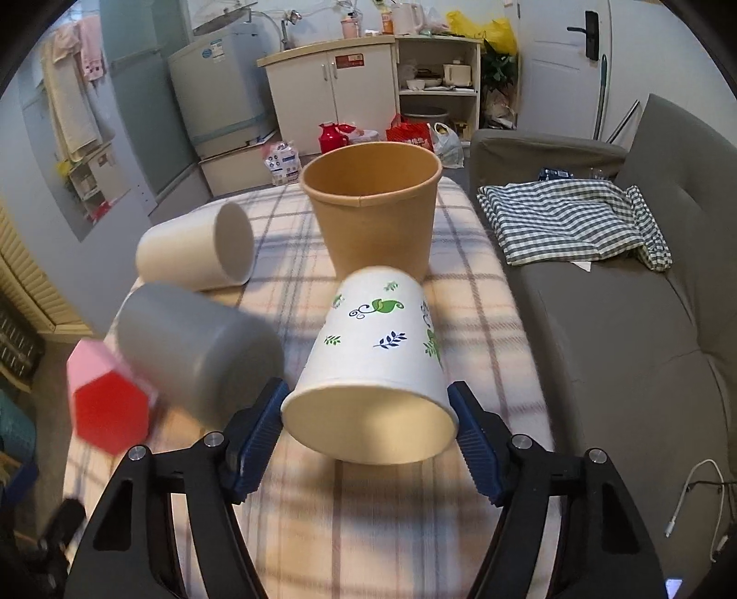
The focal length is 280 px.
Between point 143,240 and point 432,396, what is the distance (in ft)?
0.854

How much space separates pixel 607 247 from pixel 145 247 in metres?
0.773

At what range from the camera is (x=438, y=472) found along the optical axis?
0.417 feet

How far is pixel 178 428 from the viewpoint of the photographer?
0.495 feet

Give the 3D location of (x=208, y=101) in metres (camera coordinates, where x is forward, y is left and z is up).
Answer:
(1.105, 0.918, 1.193)

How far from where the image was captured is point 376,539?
0.352 ft

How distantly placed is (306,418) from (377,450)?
0.123ft

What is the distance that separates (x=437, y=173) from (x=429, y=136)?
1.518m

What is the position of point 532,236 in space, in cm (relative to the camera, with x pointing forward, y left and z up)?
(51.0, -34.2, 15.3)

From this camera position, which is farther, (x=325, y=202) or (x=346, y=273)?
(x=346, y=273)

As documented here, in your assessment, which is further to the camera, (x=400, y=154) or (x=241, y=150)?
(x=241, y=150)

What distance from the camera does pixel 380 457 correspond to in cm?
11.4

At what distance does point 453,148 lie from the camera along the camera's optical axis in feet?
4.518

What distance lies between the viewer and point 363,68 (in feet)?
3.666

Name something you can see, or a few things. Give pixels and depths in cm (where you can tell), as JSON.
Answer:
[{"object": "cream cup", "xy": [198, 253], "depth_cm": 18.0}, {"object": "pink cup", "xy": [106, 401]}, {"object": "grey cup", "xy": [194, 360], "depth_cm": 10.8}, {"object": "brown paper cup", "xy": [373, 207], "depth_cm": 13.8}, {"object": "plaid tablecloth", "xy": [470, 294], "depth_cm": 19.7}, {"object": "checked cloth", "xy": [576, 220], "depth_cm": 50.9}]

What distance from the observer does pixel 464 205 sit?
0.273 metres

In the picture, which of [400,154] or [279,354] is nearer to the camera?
[279,354]

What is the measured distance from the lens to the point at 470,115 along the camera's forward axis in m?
1.409
